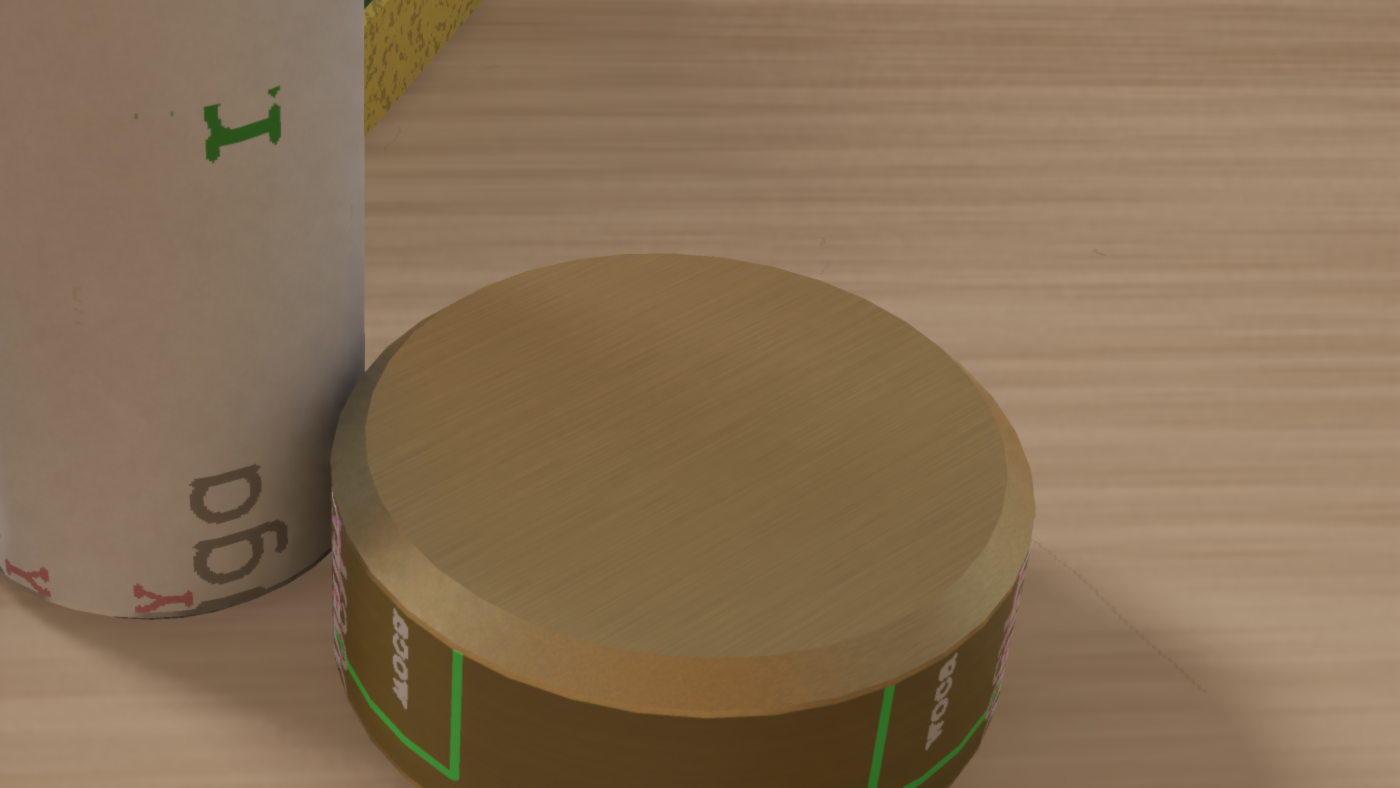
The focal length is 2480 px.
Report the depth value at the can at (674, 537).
Seen from the camera, the can at (674, 537) lies at a depth of 28.3 centimetres.
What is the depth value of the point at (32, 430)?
Relative to the camera, the point at (32, 430) sits at a depth of 29.4 centimetres.
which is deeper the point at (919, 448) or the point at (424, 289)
Out of the point at (919, 448) and the point at (424, 289), the one further from the camera is the point at (424, 289).
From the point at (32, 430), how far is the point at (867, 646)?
Between the point at (32, 430) and the point at (867, 646), the distance is 10.2 centimetres.
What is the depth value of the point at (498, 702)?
Looking through the camera, the point at (498, 702) is about 27.3 centimetres away.
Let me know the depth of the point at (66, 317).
The point at (66, 317) is at a depth of 28.2 centimetres.
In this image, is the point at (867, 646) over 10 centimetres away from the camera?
yes
